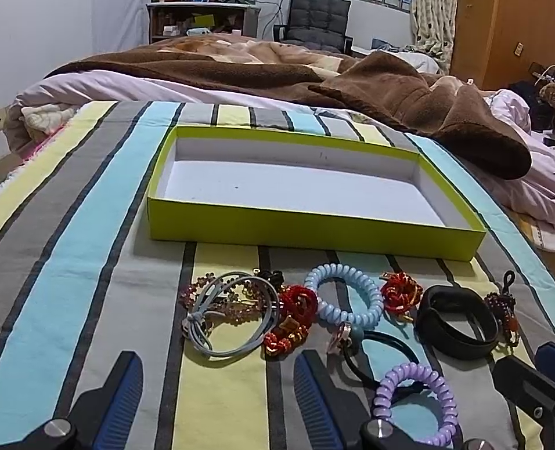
How far away from the viewer does the striped cloth at (83, 331) sit?
16.9 centimetres
What's the camera depth reading for the spot at (426, 340)?
20.9 centimetres
Estimate the true distance between the brown blanket at (396, 99) and the striped cloth at (83, 331).
81.3 centimetres
Say which is more distant from the camera: the brown blanket at (396, 99) or the spot at (367, 25).
the spot at (367, 25)
Which of the empty lime-green tray at (309, 225) and the spot at (115, 387) is at the greater distance from the camera?
the empty lime-green tray at (309, 225)
Along the viewing direction, how far away is the spot at (56, 28)?
130.1 centimetres
Need depth of the spot at (405, 380) from the camera.
17.2 centimetres
